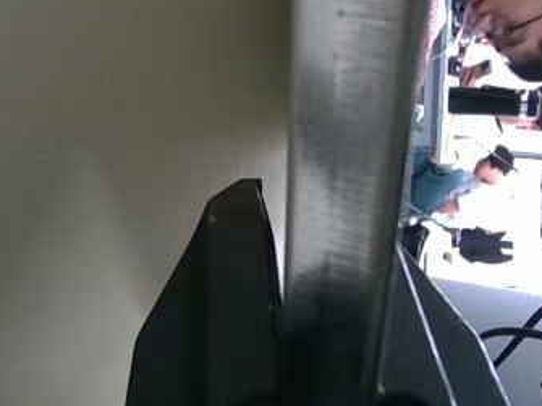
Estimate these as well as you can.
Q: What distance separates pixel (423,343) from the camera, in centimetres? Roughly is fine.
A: 7 centimetres
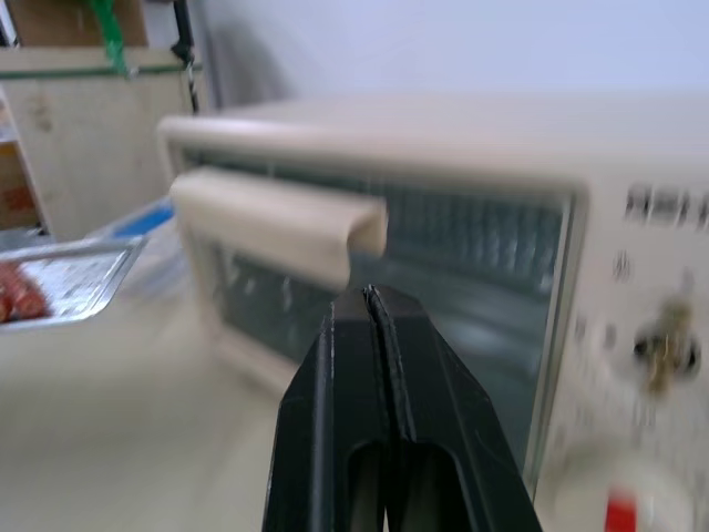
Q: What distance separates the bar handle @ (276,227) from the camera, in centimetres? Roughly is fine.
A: 19 centimetres
